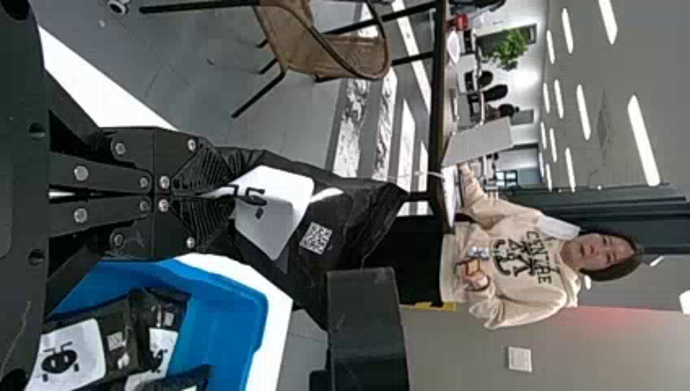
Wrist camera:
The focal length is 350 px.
Input: Not the pixel distance, the real one: how far is point (253, 85) from point (381, 87)? I need it in feet. A rough figure will do.
Output: 7
Input: What distance is point (381, 87) from the camera at? I need it in feet. A rough figure will do.
Output: 13
Input: How far is point (485, 254) from point (630, 152)? I need it in feet. A rough figure will do.
Output: 16
Input: What's the front-to-back distance from point (554, 298) to point (630, 152), relative to the camera? I need it in feet. A rough figure will do.
Output: 11
Input: Need depth of point (539, 246) from the camera. I need it in feet. A rough figure will do.
Output: 4
